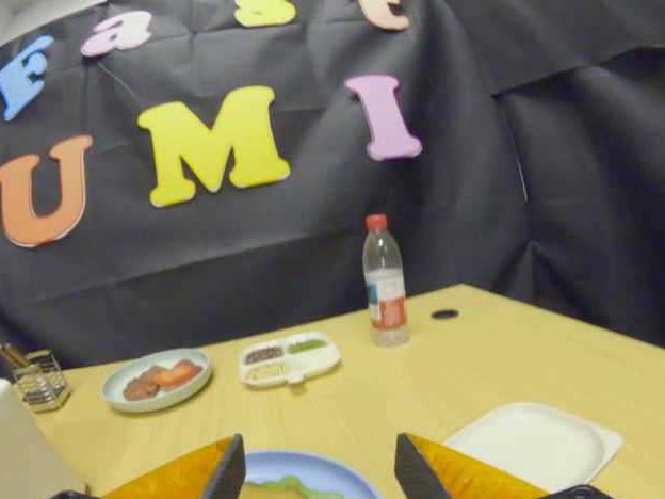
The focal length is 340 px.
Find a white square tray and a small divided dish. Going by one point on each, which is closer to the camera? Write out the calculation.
White square tray: at (534, 444), depth ≈ 23.3 cm
Small divided dish: at (289, 359), depth ≈ 52.9 cm
Compare the depths: 23.3 < 52.9
Closer to the camera: white square tray
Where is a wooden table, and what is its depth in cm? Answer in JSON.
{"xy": [576, 357], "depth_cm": 36.4}
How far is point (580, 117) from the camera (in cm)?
60.2
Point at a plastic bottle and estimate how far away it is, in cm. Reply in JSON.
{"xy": [384, 283], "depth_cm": 52.9}
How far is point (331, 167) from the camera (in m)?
0.83
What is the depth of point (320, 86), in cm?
79.2
